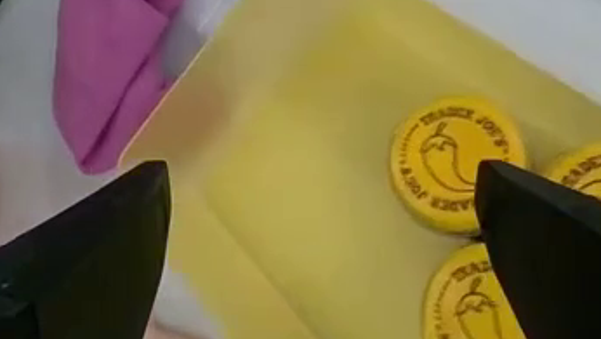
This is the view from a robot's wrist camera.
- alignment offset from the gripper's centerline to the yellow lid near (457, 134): right by 5.4 centimetres, then down by 3.0 centimetres
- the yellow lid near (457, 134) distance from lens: 20.0 centimetres
